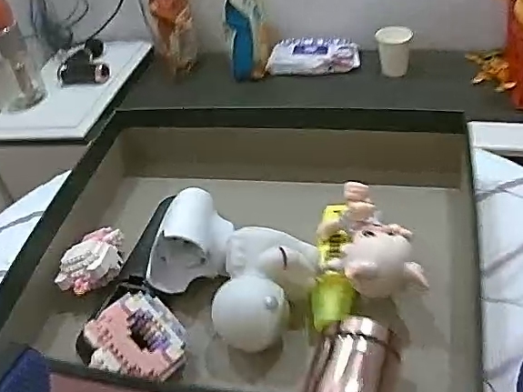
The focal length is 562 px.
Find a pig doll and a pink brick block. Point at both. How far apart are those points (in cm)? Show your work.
Pig doll: at (373, 263), depth: about 29.9 cm
Pink brick block: at (142, 338), depth: about 30.5 cm
Offset in the image plane: about 13.7 cm
Depth offset = 30.5 - 29.9 = 0.6 cm
Distance = sqrt(offset in the image plane^2 + depth offset^2) = sqrt(13.7^2 + 0.6^2) = 13.7 cm
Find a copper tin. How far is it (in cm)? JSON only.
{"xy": [346, 367], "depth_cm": 26.4}
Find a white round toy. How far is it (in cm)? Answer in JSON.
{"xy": [251, 308], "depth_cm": 29.7}
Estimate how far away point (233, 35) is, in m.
1.131
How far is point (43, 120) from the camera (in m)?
1.129
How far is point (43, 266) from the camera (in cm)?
35.6
